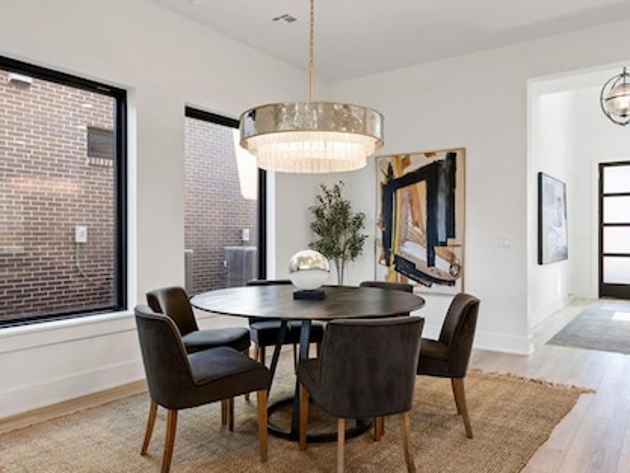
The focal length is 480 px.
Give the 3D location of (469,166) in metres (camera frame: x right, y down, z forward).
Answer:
(1.61, -0.72, 5.00)

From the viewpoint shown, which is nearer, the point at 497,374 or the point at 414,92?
the point at 497,374

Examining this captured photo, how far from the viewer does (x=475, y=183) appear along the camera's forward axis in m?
4.97

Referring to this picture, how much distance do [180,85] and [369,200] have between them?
8.32ft

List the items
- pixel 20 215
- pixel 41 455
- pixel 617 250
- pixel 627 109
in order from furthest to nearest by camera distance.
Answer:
1. pixel 617 250
2. pixel 627 109
3. pixel 20 215
4. pixel 41 455

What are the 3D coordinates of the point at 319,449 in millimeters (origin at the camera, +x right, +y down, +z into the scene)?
(25, 1158, 2560)

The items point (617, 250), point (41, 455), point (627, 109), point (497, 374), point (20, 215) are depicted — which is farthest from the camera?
point (617, 250)

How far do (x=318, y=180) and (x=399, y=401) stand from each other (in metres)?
3.89

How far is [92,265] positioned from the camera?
3.67 meters

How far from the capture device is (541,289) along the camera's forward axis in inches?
241

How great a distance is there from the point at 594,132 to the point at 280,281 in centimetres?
709

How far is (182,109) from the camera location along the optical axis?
4139 mm

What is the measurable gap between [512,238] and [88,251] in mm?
3865

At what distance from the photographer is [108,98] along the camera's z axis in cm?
379

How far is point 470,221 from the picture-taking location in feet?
16.4

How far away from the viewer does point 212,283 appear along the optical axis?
15.0 ft

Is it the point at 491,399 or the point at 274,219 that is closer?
the point at 491,399

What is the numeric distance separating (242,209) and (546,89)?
3.40m

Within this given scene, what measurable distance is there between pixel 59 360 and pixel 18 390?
0.99 ft

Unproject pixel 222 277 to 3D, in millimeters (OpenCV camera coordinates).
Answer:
(-908, 405, 4685)

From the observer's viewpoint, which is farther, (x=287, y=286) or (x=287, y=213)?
(x=287, y=213)

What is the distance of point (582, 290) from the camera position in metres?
8.43

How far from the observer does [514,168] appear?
15.5 ft
